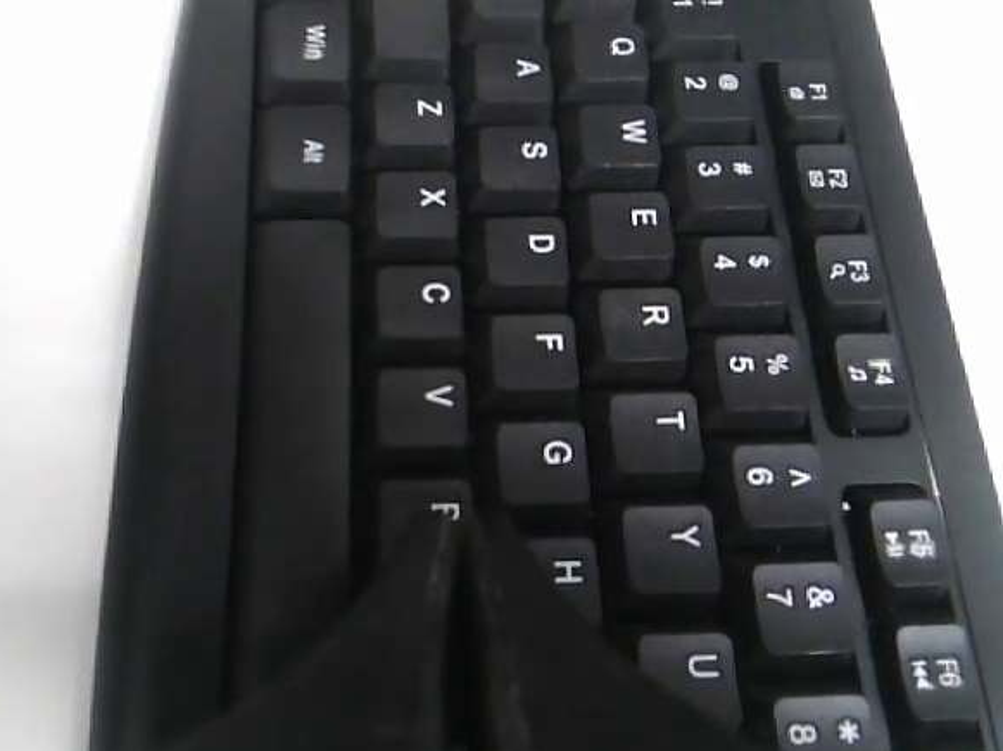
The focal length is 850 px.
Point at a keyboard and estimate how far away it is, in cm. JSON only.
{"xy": [537, 259], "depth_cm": 14.9}
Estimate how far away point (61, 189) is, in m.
0.169
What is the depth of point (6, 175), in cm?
16.9
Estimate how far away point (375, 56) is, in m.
0.162
